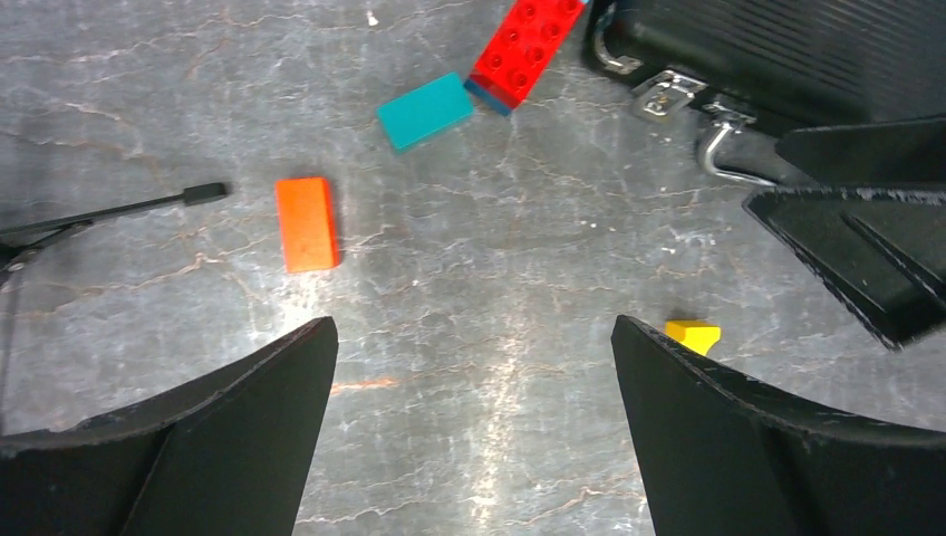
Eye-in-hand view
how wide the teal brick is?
2.5 centimetres
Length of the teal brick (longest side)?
5.1 centimetres
